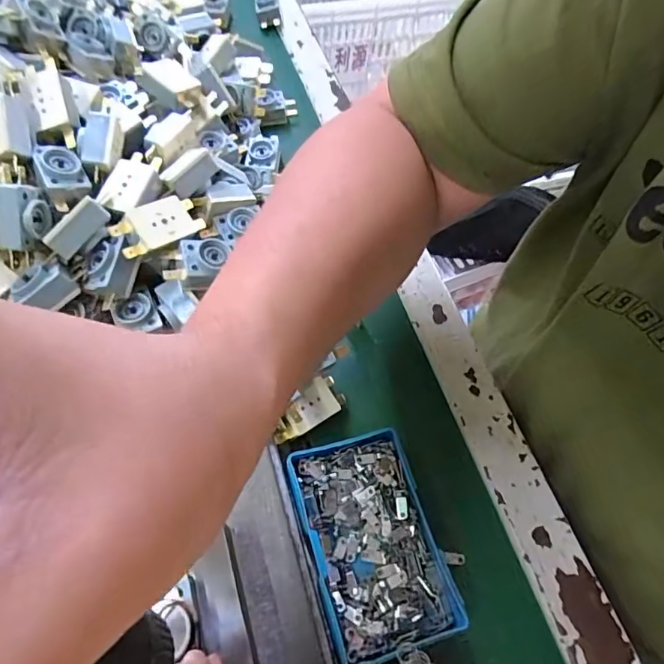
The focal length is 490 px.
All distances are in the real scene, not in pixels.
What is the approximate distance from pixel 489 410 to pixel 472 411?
12mm

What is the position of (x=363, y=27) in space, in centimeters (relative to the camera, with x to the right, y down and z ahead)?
(5.7, -55.8, 90.0)

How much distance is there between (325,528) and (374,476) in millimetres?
43

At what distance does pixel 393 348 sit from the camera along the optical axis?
35.9 cm

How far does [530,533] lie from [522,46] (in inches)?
10.52

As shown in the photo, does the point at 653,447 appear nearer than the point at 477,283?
Yes

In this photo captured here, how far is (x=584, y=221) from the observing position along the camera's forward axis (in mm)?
277

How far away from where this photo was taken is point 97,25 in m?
0.40

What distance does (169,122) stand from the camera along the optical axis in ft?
1.18

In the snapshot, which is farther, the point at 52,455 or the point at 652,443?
the point at 652,443

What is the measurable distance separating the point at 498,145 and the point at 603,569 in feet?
0.92

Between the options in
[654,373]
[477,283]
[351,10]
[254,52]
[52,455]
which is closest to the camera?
[52,455]

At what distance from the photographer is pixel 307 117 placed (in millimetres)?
483

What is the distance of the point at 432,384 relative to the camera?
0.36 meters

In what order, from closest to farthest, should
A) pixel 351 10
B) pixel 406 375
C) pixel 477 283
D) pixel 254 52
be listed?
pixel 406 375
pixel 254 52
pixel 477 283
pixel 351 10

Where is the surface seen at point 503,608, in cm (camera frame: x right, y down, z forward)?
(10.4, 16.7, 29.6)

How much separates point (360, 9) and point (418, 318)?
74.4 cm

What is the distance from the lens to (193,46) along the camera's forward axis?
17.73 inches

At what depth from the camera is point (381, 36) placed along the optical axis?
0.93 m

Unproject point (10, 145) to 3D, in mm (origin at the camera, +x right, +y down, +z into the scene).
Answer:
(-195, -113, 295)

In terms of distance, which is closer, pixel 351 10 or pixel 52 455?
pixel 52 455

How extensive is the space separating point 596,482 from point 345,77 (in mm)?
909

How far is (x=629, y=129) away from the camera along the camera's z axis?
0.740 ft
